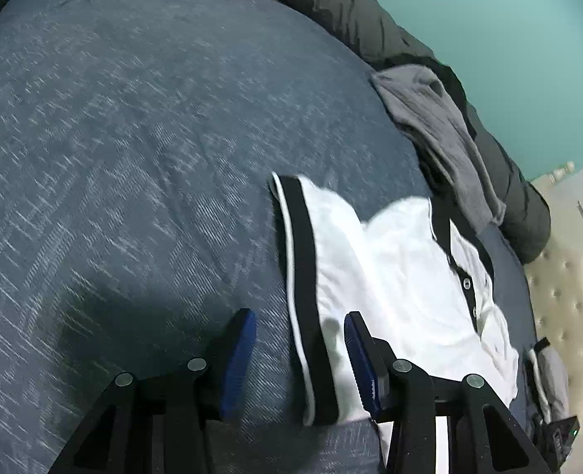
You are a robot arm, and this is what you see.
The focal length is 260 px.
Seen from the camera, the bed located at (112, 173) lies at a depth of 10.3 cm.
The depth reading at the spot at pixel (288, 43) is 30.3 cm.
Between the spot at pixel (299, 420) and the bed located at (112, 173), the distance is 15.9 cm.
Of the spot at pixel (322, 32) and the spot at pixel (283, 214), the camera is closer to the spot at pixel (283, 214).
